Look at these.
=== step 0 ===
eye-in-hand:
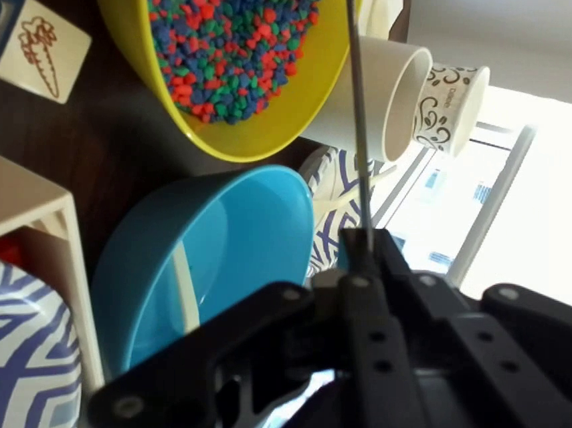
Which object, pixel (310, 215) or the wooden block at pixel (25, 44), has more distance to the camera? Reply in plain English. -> Pixel (310, 215) sits farther back.
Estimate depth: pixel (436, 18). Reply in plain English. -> Maybe 155.8 centimetres.
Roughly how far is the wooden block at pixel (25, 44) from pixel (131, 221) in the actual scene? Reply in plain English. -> Close to 11.5 centimetres.
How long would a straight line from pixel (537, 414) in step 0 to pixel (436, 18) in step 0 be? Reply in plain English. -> approx 167.6 centimetres
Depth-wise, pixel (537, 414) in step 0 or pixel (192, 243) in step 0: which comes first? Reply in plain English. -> I'd say pixel (537, 414) in step 0.
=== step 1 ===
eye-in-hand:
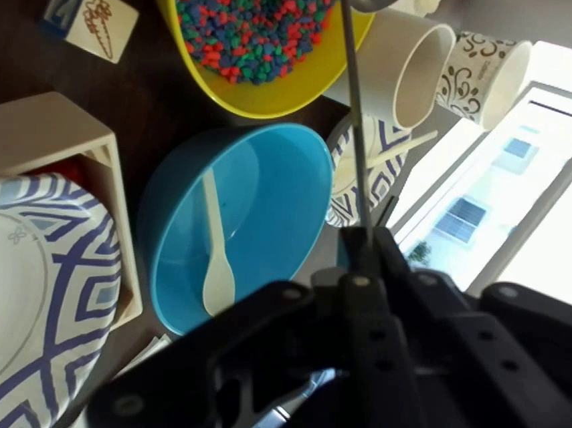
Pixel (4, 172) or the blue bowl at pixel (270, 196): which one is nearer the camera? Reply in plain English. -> I'd say pixel (4, 172).
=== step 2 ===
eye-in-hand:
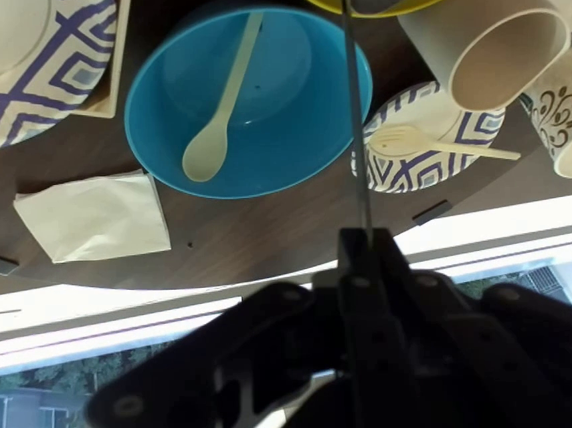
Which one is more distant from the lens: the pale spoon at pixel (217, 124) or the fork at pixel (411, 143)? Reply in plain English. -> The fork sits farther back.
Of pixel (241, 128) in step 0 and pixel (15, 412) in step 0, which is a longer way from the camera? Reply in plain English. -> Pixel (241, 128) in step 0 is farther.
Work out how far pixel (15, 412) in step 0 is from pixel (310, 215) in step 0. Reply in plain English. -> About 20.6 centimetres apart.
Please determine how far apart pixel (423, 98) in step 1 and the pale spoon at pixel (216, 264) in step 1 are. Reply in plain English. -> Looks like 20.8 centimetres.
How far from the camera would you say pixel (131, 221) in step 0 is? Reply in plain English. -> Close to 26.5 centimetres.
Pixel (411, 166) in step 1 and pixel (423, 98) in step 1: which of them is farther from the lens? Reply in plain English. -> It's pixel (411, 166) in step 1.
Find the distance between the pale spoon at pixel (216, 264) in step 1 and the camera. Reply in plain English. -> It's about 38.1 centimetres away.
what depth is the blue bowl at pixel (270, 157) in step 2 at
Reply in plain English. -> Depth: 41.8 centimetres.
